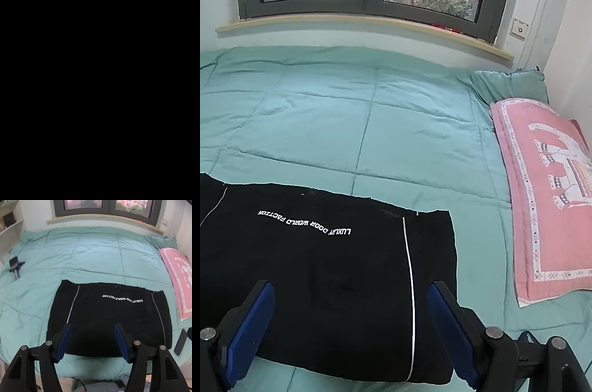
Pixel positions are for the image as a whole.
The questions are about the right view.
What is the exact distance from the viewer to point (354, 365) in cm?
24.9

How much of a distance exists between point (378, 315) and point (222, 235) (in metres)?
0.27

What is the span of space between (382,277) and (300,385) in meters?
0.21

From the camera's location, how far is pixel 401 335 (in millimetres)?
283

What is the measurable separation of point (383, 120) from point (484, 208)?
0.35 m

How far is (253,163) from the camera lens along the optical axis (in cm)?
50.9

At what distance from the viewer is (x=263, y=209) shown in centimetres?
36.2

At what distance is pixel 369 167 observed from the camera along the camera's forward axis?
54.8 cm

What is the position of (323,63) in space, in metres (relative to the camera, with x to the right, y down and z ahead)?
(-0.250, -0.509, 0.791)

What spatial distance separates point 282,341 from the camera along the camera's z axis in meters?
0.25

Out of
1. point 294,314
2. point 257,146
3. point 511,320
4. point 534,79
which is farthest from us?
point 534,79

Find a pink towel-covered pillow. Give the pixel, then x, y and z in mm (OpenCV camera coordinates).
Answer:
[559, 201], at (380, 3, 468)

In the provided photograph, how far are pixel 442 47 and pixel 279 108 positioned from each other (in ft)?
2.11

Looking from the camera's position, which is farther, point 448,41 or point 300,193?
point 448,41

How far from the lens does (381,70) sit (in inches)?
31.47

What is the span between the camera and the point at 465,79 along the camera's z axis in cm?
80.7

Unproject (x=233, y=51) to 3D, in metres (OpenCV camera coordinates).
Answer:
(-0.641, -0.644, 0.725)

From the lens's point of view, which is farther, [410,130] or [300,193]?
[410,130]
